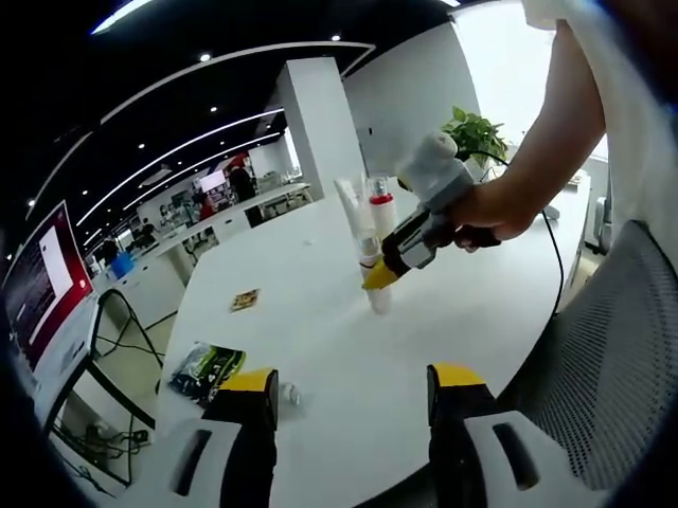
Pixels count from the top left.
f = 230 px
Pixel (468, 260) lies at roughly 0.37m from the camera.
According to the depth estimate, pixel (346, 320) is 0.32m from the camera.
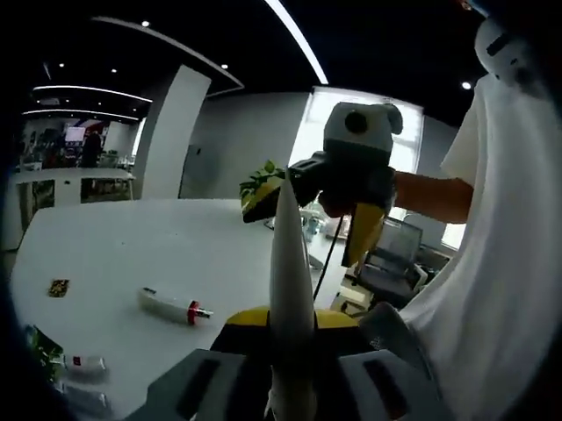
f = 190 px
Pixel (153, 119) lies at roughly 1.97m from the camera.
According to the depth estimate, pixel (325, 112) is 2.41m from the camera.
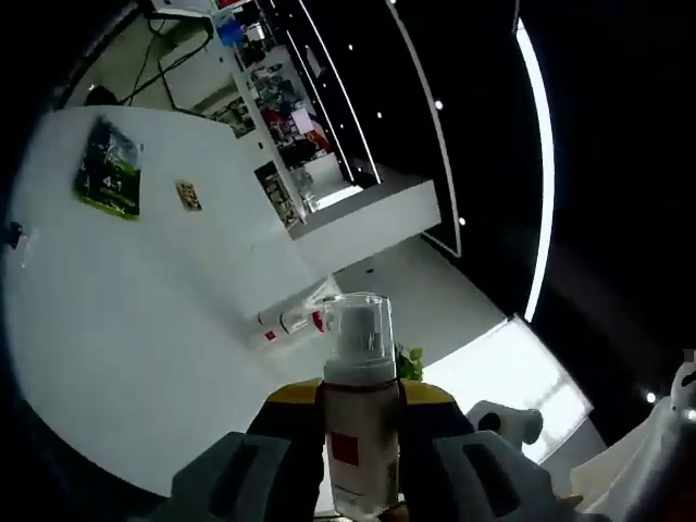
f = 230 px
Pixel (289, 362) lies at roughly 0.48m from the camera.
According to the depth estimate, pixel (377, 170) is 4.48m from the camera.
